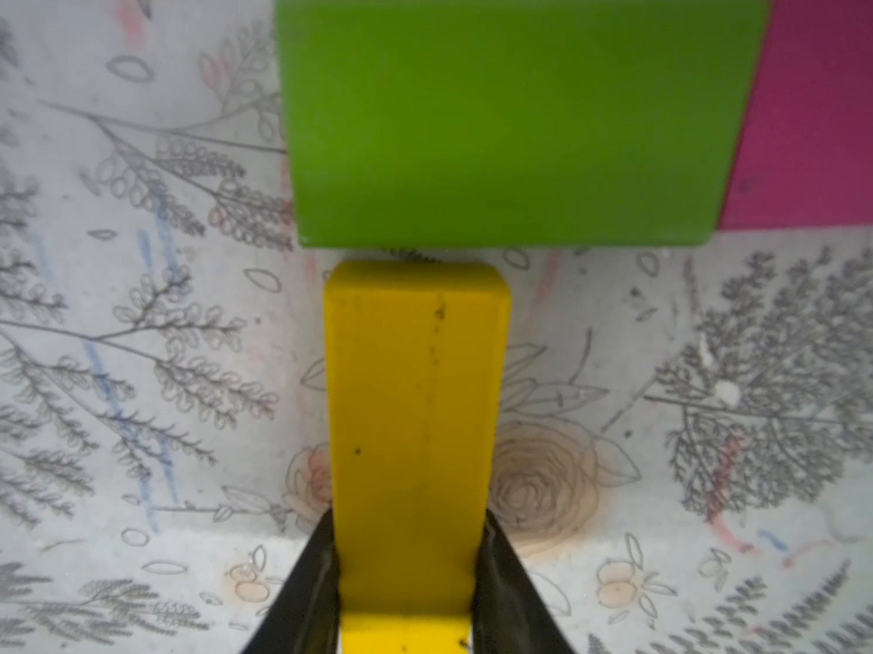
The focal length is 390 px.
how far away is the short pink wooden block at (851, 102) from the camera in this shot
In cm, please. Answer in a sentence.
The range from the camera to the short pink wooden block at (851, 102) is 5.2 centimeters.
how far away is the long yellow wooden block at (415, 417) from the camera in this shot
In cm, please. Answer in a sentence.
The range from the camera to the long yellow wooden block at (415, 417) is 6.8 centimeters.
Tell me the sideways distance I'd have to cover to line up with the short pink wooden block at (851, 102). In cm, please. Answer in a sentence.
To be in line with the short pink wooden block at (851, 102), the fingertips should slide 5.8 centimeters to the right.
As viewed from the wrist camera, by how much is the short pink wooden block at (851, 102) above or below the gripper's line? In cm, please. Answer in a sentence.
From the hand camera's perspective, the short pink wooden block at (851, 102) is offset from the gripper centerline by 8.7 centimeters up.
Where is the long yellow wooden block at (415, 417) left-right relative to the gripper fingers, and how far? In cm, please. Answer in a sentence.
The side offset from the fingertips to the long yellow wooden block at (415, 417) works out to 0.1 centimeters to the right.
